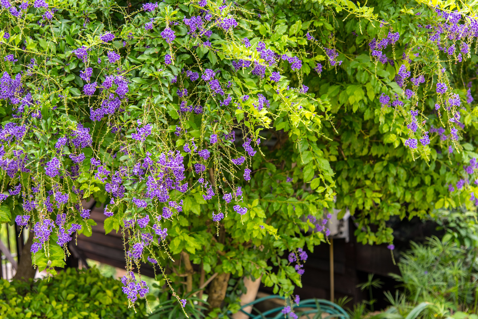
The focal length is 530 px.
A grasp on the purple flower cluster near (134, 287) requires a jaw opening of about 6 centimeters.
When the wooden post near (331, 268) and the purple flower cluster near (134, 287) are compared by distance to the camera, the closer is the purple flower cluster.
Weighing the white object in background near (339, 225) against the tree trunk near (26, 261) for camera distance, the nearer is the tree trunk.
